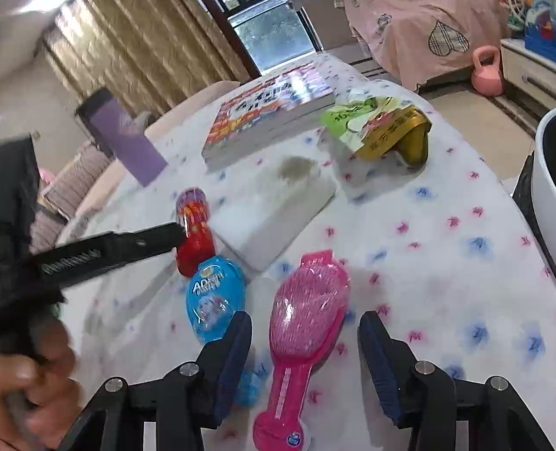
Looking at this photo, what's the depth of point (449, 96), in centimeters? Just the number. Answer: 102.1
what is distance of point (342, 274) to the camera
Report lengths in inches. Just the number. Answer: 4.9
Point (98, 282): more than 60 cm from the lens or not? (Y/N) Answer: N
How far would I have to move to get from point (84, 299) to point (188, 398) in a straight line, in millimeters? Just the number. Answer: 352
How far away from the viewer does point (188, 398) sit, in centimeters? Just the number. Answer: 6.2
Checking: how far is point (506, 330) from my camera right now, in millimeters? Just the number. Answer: 74
